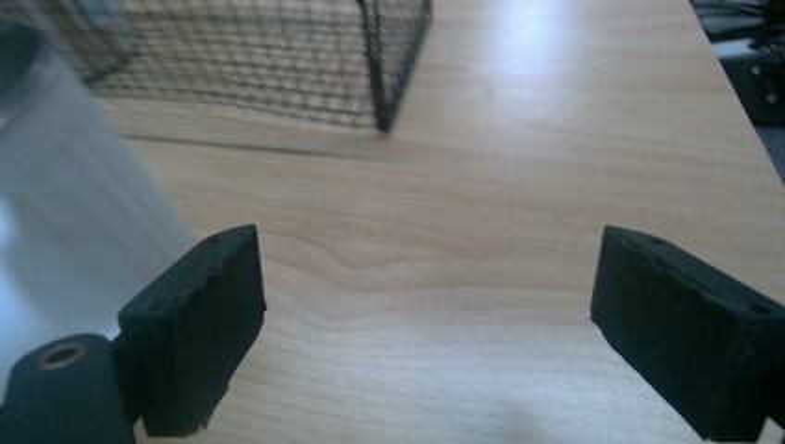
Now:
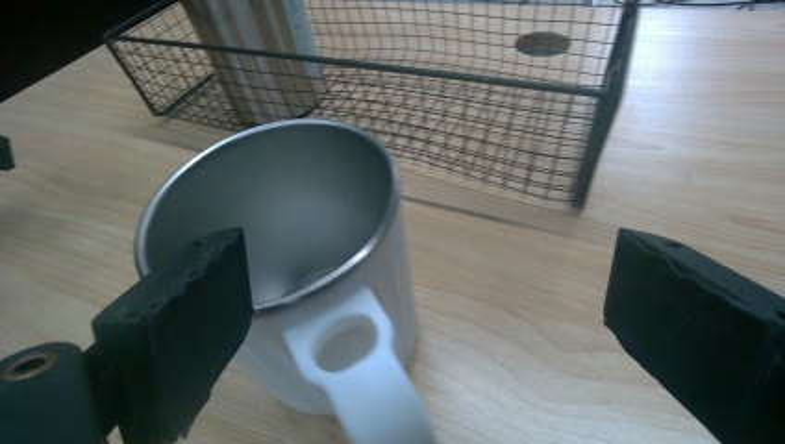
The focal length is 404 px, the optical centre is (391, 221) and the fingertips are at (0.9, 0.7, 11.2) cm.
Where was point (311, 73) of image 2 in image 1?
[107, 26]
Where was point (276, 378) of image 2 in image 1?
out of view
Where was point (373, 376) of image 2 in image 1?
out of view
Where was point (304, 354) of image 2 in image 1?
out of view
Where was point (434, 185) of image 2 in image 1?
[244, 128]
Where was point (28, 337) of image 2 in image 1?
out of view
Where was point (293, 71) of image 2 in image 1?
[82, 27]
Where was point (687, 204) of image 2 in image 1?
[487, 116]
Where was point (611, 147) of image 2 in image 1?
[422, 72]
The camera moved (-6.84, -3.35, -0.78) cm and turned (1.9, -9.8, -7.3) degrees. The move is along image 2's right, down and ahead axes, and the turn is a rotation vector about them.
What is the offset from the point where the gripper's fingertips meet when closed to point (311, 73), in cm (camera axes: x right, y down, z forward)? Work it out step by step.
Same point in image 1: (107, 26)
Lens distortion: small
With the camera's turn undone = (107, 26) rotated by (-1.9, 9.8, 7.3) degrees = (226, 32)
Parallax in x = 226 - 311 = -85 px
Pixels from centre = 226 - 391 = -165 px
Depth = (focal length * move right - pixels from centre * move ahead) / parallax = (404 * (-6.84) - (-165) * (-0.78)) / (-85) = (-2763.36 - 128.7) / (-85) = -2892.06 / (-85) = 34.0 cm
Right of the camera ~ -6.8 cm
Down from the camera ~ -12.6 cm
Offset = (right, down, depth) - fingertips = (-6.8, -12.6, 34.0) - (0.9, 0.7, 11.2) = (-7.7, -13.3, 22.8) cm
Between the fingers? no
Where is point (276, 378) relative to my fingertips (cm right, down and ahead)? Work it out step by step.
Same point in image 1: out of view, so can't triangulate
Depth ~ 14.0 cm
Right of the camera = (x - centre x) * depth / focal length = (276 - 391) * 14.0 / 404 = -4.0 cm
Down from the camera = (y - centre y) * depth / focal length = (378 - 221) * 14.0 / 404 = 5.4 cm
Offset = (right, down, depth) - fingertips = (-4.0, 5.4, 14.0) - (0.9, 0.7, 11.2) = (-4.9, 4.7, 2.8) cm
Between the fingers? no
